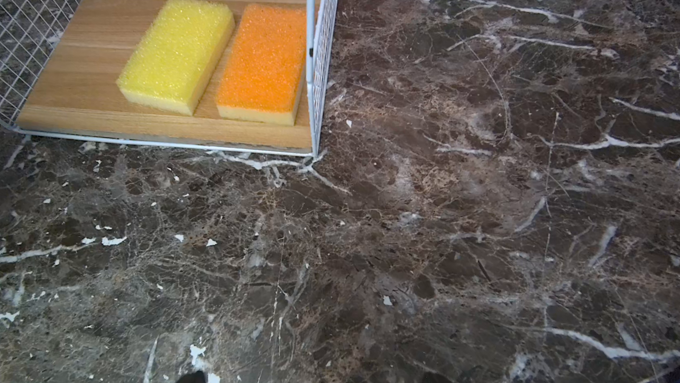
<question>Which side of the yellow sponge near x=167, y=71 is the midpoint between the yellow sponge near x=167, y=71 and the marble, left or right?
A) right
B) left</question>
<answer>A</answer>
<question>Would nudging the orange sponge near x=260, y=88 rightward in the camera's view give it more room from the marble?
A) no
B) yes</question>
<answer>A</answer>
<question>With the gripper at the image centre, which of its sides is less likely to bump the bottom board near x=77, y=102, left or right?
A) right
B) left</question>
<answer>A</answer>
